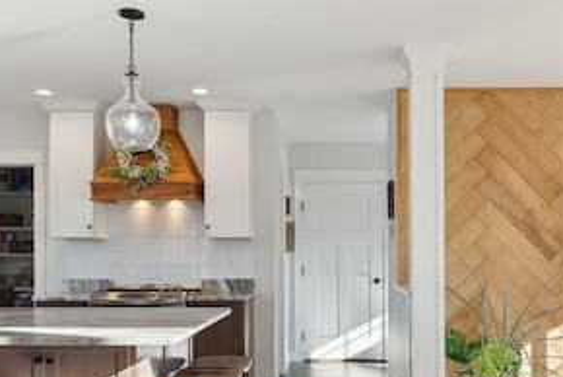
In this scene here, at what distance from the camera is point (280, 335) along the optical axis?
6.92 m

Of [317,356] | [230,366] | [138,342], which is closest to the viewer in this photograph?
[138,342]

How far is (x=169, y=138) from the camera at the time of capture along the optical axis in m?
6.27

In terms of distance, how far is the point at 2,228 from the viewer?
7.56 meters

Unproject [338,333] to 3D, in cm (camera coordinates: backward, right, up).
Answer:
(-812, 63, -160)

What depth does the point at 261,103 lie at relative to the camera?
245 inches

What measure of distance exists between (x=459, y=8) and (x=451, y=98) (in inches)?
67.9

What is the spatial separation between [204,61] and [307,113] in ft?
5.99

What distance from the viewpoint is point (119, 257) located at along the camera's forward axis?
6.47m

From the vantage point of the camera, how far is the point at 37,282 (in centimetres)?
650

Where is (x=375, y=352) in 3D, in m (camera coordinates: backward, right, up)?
(-8.12, 1.04, -1.82)

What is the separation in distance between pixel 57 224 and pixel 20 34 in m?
2.25

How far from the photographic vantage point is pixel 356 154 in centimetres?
824

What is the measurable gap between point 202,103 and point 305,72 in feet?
4.21

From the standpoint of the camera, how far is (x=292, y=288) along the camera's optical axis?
8.04 m

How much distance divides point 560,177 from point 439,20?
1.99 meters

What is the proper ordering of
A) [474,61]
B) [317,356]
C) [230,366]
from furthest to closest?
[317,356] > [474,61] > [230,366]

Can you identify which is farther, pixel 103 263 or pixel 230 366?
pixel 103 263

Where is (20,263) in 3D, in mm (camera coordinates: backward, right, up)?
(-7880, -2689, -787)

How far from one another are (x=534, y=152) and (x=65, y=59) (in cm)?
331

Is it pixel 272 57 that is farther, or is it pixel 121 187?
pixel 121 187

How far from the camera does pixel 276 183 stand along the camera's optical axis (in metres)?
6.57

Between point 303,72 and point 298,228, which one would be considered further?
point 298,228
